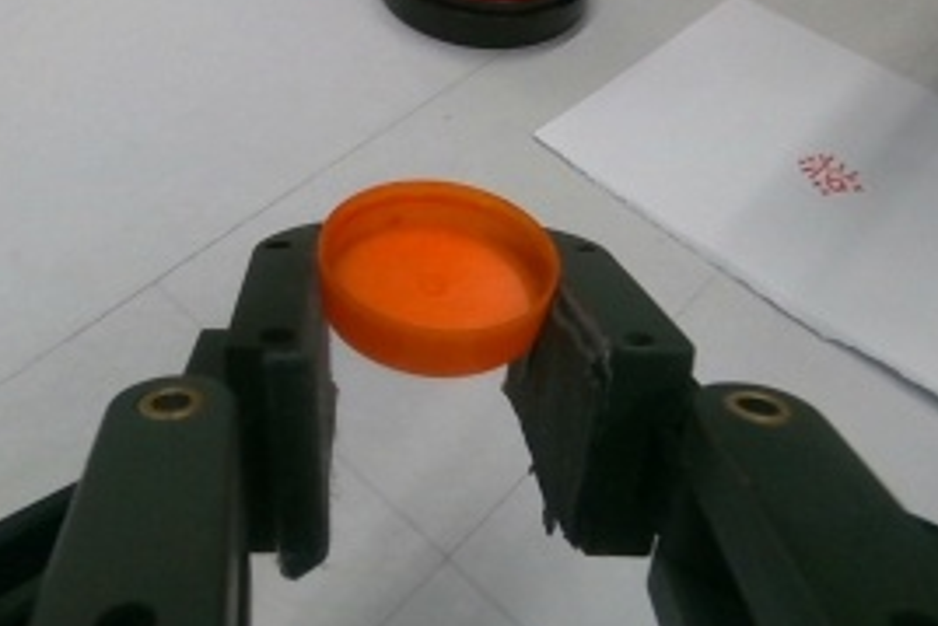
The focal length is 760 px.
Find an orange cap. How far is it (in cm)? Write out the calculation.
Pixel: (439, 267)
Endpoints: (323, 278), (558, 278)
Size in the image = 558 - 323 = 235 px
Actual size ≈ 2.6 cm
Distance = focal length * actual size / size in the image = 760 * 2.6 / 235 = 8.4 cm
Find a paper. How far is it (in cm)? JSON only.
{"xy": [897, 218], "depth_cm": 19.7}
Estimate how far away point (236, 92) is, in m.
0.216
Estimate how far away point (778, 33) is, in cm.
24.1
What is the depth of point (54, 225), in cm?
18.6
